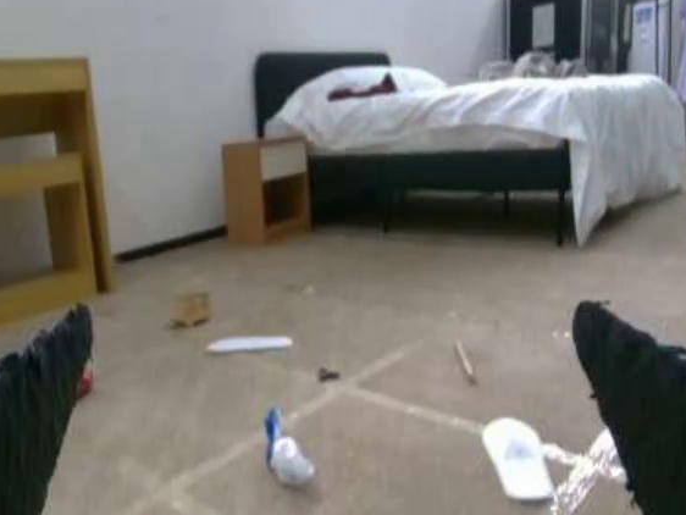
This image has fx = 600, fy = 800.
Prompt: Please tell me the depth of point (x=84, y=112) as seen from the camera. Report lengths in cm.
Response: 253.5cm

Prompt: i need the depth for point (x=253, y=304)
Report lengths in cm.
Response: 225.5cm

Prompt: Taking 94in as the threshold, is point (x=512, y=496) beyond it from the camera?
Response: No

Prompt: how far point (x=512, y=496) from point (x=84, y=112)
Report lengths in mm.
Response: 2209mm

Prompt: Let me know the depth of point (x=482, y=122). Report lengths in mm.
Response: 2887mm

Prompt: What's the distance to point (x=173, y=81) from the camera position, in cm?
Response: 337.1cm

